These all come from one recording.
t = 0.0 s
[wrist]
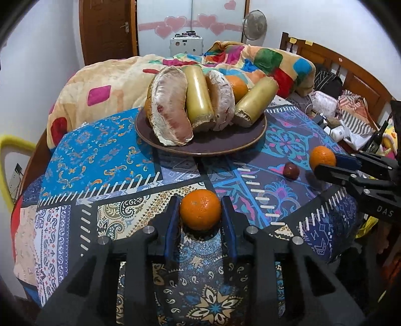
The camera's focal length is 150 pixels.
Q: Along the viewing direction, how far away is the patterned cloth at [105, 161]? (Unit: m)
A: 0.177 m
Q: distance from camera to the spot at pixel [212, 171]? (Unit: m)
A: 0.166 m
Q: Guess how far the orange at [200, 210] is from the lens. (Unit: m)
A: 0.106 m
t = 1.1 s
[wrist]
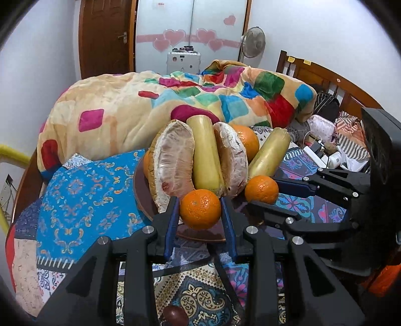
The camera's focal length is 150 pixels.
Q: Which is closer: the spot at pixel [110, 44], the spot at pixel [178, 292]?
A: the spot at pixel [178, 292]
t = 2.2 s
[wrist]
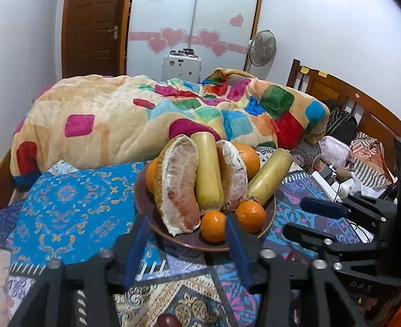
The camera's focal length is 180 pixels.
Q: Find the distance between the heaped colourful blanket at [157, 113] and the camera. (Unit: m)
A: 0.491 m
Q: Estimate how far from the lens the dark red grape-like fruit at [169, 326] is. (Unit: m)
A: 0.104 m
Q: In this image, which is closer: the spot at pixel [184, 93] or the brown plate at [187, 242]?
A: the brown plate at [187, 242]
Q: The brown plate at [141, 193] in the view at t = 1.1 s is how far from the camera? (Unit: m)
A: 0.173 m
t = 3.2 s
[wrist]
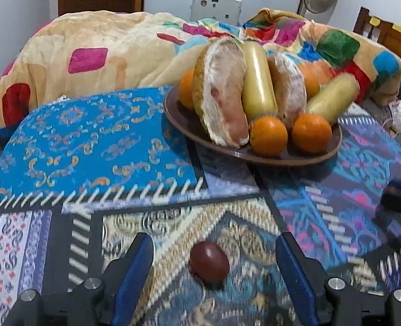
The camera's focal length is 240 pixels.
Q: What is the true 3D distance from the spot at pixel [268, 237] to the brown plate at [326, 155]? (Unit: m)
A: 0.093 m
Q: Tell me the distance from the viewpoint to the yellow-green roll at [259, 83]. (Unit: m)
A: 0.215 m
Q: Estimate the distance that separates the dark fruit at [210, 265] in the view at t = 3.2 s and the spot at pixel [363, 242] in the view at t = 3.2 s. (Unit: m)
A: 0.123 m
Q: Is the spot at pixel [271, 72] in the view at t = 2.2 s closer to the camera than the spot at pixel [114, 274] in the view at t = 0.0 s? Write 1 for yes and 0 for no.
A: 0
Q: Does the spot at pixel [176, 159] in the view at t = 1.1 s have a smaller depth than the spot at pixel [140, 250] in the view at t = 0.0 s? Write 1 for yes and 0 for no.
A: 0
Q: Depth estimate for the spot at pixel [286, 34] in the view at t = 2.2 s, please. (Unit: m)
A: 1.409 m
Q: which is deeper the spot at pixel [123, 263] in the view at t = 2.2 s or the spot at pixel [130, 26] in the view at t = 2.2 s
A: the spot at pixel [130, 26] in the view at t = 2.2 s
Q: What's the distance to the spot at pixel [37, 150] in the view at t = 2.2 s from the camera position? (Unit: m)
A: 0.392 m
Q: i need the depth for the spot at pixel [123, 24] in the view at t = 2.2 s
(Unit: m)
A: 1.335 m
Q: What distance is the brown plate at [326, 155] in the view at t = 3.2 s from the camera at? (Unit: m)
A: 0.184 m
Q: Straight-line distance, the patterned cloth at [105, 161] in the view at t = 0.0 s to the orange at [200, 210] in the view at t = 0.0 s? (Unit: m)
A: 0.150 m
